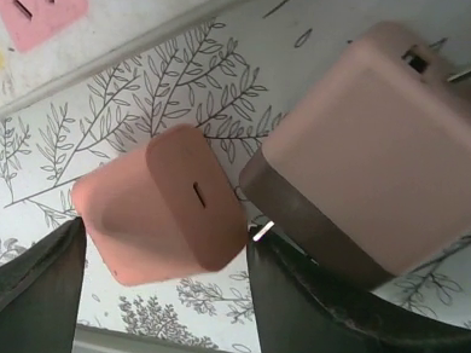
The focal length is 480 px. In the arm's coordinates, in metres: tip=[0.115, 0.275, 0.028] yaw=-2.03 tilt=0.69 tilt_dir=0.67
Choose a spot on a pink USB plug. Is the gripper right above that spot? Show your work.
Pink USB plug: pixel (162, 213)
Where the gripper would land: (165, 235)
Offset right in the picture ~ 0.005 m
Offset up in the picture ~ 0.016 m
Picture right, in the arm's axes = (cos(yaw), sin(yaw)) = (cos(-2.03), sin(-2.03)) = (-0.443, -0.896)
Picture up, in the arm's axes = (-sin(yaw), cos(yaw)) = (0.896, -0.443)
Move = offset right * picture right + offset up * picture up = 0.005 * (-0.443, -0.896) + 0.016 * (0.896, -0.443) = (0.012, -0.012) m
Target = tip + move = (0.115, 0.275) + (0.012, -0.012) = (0.127, 0.263) m
Length of the move = sqrt(0.012**2 + (-0.012)**2) = 0.017 m
Lined up (within 0.02 m)? 0.017 < 0.02, so yes
